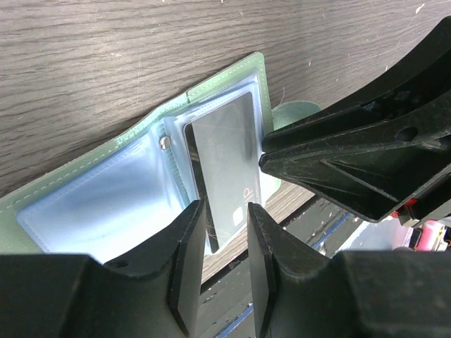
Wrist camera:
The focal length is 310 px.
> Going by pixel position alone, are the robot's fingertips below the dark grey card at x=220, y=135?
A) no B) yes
B
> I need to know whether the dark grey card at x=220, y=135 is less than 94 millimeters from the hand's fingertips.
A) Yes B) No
A
